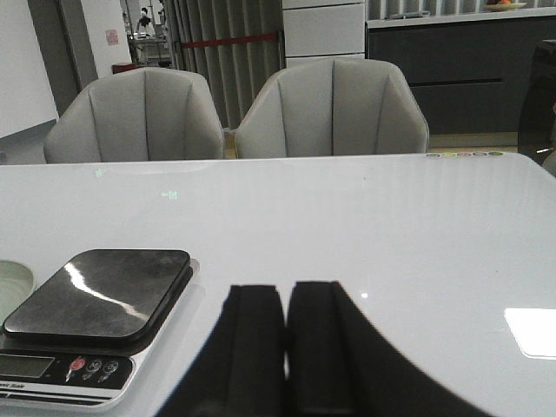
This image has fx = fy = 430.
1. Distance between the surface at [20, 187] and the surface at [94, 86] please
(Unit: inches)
17.9 in
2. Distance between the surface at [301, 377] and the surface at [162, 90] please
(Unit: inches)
47.4 in
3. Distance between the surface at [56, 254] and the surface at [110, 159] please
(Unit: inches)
27.2 in
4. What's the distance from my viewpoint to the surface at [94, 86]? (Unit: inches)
47.2 in
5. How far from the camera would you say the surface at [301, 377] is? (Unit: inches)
3.4 in
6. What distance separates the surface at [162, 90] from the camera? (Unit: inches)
47.2 in
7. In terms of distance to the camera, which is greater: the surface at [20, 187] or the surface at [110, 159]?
the surface at [110, 159]
